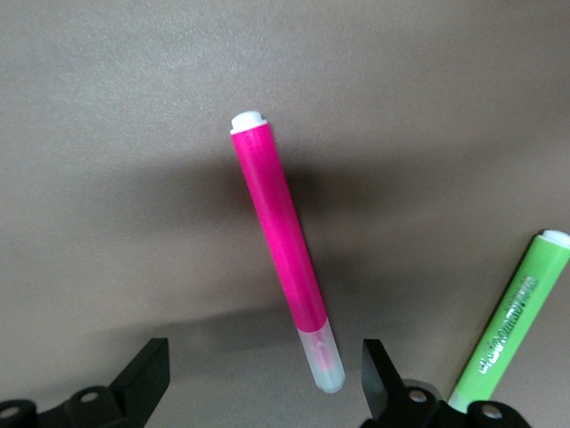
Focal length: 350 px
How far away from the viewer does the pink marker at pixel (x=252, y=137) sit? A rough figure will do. 5 in
